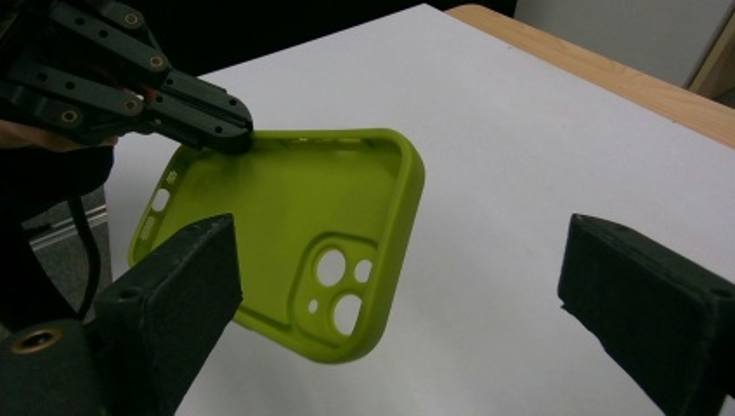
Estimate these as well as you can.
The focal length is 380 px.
The distance from the camera to point (382, 215) is 12.4 cm.
Measured in 3D, the distance from point (406, 257) to point (170, 267) is 22.5 cm.
Depth comparison of point (170, 267) and point (581, 273): the farther is point (581, 273).
In the depth comparison of point (406, 257) and point (274, 224), the closer one is point (274, 224).
The z-distance from the camera to point (54, 47) is 15.9 cm.
Measured from the camera, point (344, 181) is 13.8 cm away.
Point (581, 273) and point (274, 224) are 10.7 cm apart.
